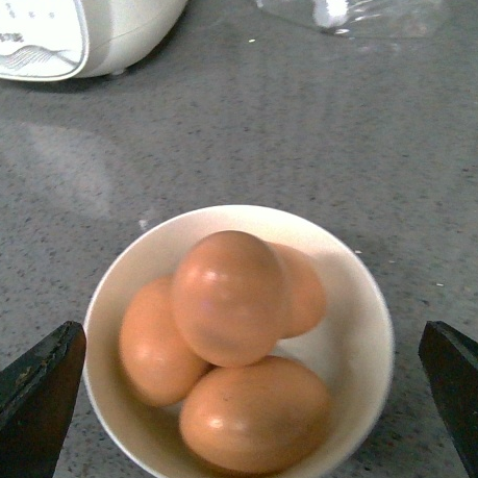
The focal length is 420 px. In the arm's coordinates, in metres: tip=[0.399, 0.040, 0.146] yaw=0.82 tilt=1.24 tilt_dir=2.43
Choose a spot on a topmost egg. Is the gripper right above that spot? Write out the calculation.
Topmost egg: pixel (228, 297)
Where the gripper would land: (249, 409)
Offset right in the image ≈ -0.003 m
Offset up in the image ≈ 0.023 m
Image right, in the arm's axes = (cos(yaw), sin(yaw)) = (cos(0.82), sin(0.82)) = (0.682, 0.731)
Image up, in the arm's axes = (-sin(yaw), cos(yaw)) = (-0.731, 0.682)
Move = offset right × image right + offset up × image up = -0.003 × (0.682, 0.731) + 0.023 × (-0.731, 0.682) = (-0.019, 0.013) m
Goal = tip + move = (0.399, 0.040) + (-0.019, 0.013) = (0.380, 0.053) m
Length of the move = √((-0.019)² + 0.013²) = 0.023 m
Lined up (within 0.02 m)? 0.023 ≥ 0.02, so no
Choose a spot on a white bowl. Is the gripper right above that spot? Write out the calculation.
White bowl: pixel (375, 324)
Where the gripper would land: (249, 409)
Offset right in the image ≈ 0.049 m
Offset up in the image ≈ 0.029 m
Image right, in the arm's axes = (cos(yaw), sin(yaw)) = (cos(0.82), sin(0.82)) = (0.682, 0.731)
Image up, in the arm's axes = (-sin(yaw), cos(yaw)) = (-0.731, 0.682)
Move = offset right × image right + offset up × image up = 0.049 × (0.682, 0.731) + 0.029 × (-0.731, 0.682) = (0.012, 0.056) m
Goal = tip + move = (0.399, 0.040) + (0.012, 0.056) = (0.411, 0.096) m
Length of the move = √(0.012² + 0.056²) = 0.057 m
Lined up (within 0.02 m)? 0.057 ≥ 0.02, so no
